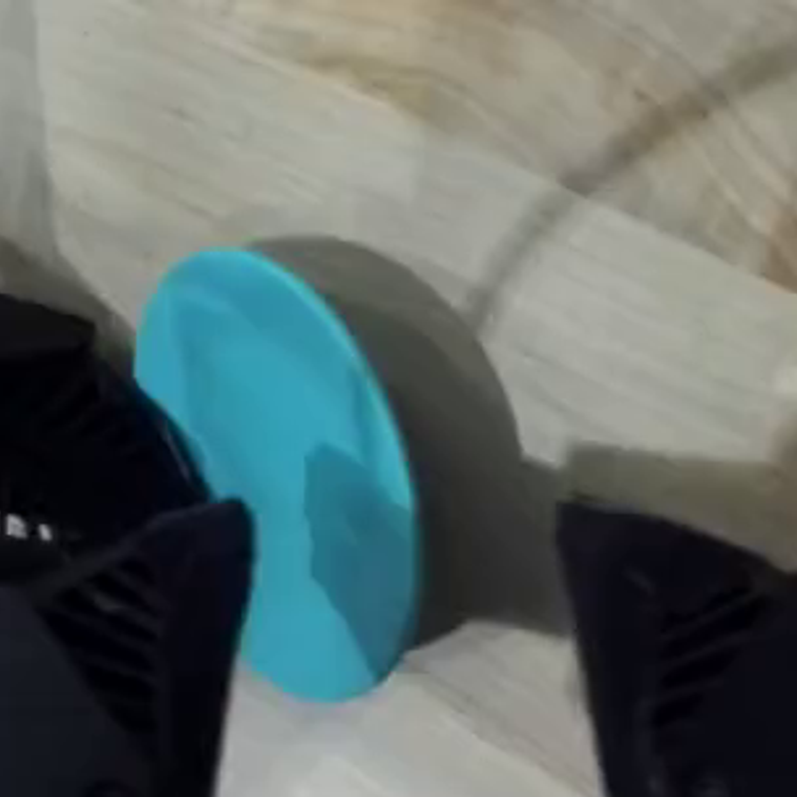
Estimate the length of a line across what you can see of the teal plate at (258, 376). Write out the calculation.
True size ≈ 10.9 cm
Opposite edges: (208, 253), (377, 680)
Size in the image = √((377 - 208)² + (680 - 253)²) = 459 px
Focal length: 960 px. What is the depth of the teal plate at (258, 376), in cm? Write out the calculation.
Distance from the camera = focal length × true size / size in the image = 960 × 10.9 / 459 = 22.8 cm
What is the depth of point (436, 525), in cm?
24.5
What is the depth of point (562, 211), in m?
0.21
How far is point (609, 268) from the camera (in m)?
0.20
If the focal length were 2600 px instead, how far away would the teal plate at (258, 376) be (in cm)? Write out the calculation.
Distance from the camera = focal length × true size / size in the image = 2600 × 10.9 / 459 = 61.7 cm
